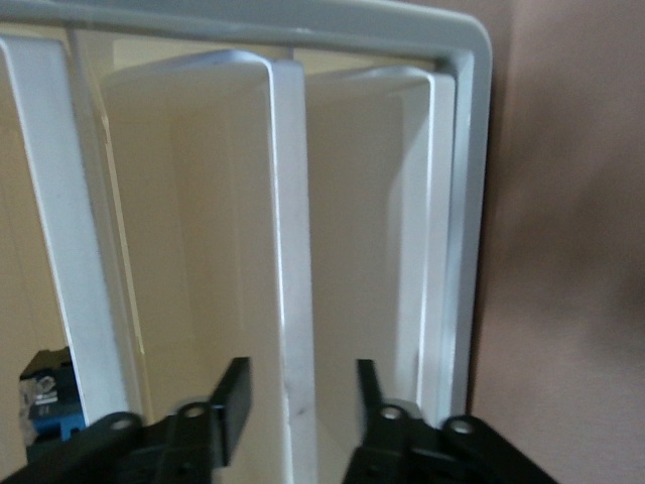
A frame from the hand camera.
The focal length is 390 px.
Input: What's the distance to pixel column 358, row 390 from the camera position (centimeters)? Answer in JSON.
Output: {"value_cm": 14.4}
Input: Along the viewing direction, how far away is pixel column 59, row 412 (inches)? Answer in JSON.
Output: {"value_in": 5.4}
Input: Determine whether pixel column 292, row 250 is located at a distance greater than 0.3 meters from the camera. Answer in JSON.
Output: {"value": false}
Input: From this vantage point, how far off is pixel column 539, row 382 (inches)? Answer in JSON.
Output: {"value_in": 6.4}
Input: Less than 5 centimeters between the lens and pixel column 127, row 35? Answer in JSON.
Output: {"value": false}
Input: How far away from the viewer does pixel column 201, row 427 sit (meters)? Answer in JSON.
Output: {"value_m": 0.109}
